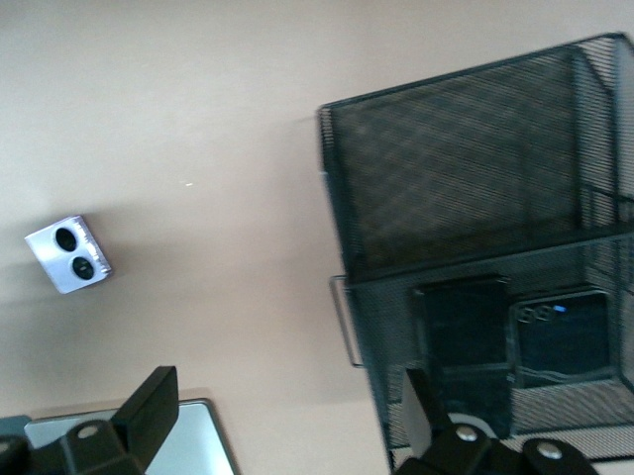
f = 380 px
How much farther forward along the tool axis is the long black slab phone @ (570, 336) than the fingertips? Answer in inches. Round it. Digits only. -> 5
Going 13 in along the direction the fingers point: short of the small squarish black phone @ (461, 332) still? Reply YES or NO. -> NO
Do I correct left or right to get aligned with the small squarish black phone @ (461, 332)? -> right
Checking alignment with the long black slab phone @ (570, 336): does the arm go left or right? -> right
